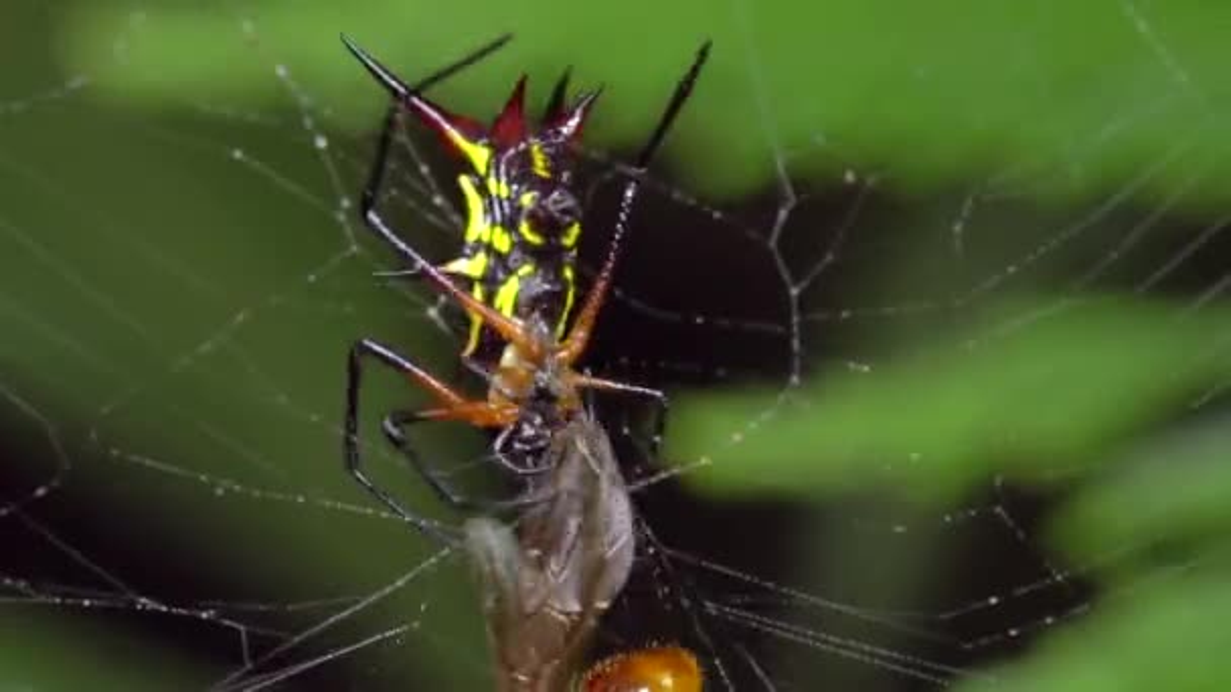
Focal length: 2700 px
I'd like the real length of the spider near (525, 336), please. Measure in m. Answer in JSON. -> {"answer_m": 0.013}
The spider near (525, 336) is how far from the camera, in m? Answer in JSON. -> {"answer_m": 0.067}
How wide is the spider near (525, 336) where the fingers would close on it, in m? Answer in JSON. -> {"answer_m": 0.008}
